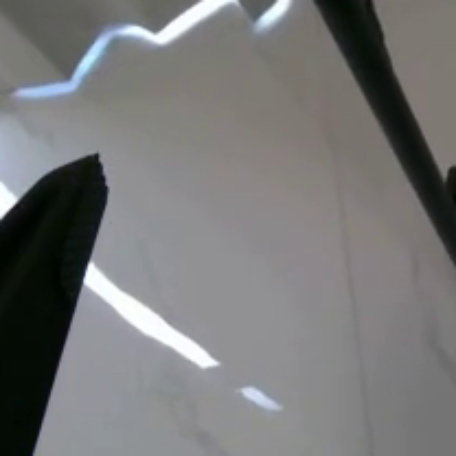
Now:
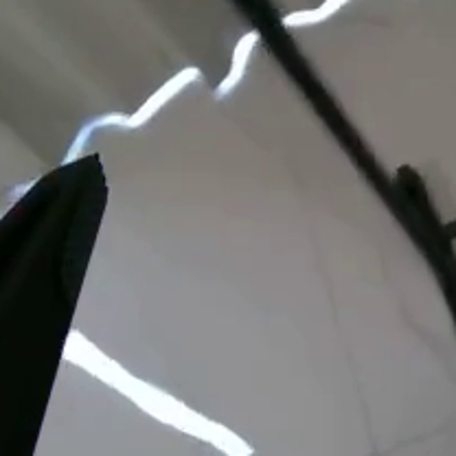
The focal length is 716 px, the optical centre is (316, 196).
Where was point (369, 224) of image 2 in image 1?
[406, 223]
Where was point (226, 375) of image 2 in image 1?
[223, 360]
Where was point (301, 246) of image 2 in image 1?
[326, 230]
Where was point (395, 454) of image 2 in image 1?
out of view
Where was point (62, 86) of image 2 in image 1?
out of view
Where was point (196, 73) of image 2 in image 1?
out of view
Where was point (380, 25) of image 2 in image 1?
out of view
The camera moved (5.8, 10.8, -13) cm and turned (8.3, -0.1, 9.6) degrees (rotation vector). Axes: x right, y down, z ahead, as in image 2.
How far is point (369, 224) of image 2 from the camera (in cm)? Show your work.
In image 1: (406, 223)
Lens distortion: small
Corrected for the turn = (406, 223) rotated by (-8.3, 0.1, -9.6) degrees = (421, 312)
Disparity in y = 312 - 224 = 88 px
Pixels from centre = 312 - 196 = 116 px
Depth = (focal length × move down - pixels from centre × move ahead) / disparity = (716 × 10.8 - 116 × (-13)) / 88 = (7732.8 - (-1508)) / 88 = 9240.8 / 88 = 105.0 cm
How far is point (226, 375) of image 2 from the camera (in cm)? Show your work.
In image 1: (223, 360)
Lens distortion: small
Corrected for the turn = (223, 360) rotated by (-8.3, 0.1, -9.6) degrees = (259, 487)
Disparity in y = 487 - 375 = 112 px
Pixels from centre = 487 - 196 = 291 px
Depth = (focal length × move down - pixels from centre × move ahead) / disparity = (716 × 10.8 - 291 × (-13)) / 112 = (7732.8 - (-3783)) / 112 = 11515.8 / 112 = 102.8 cm
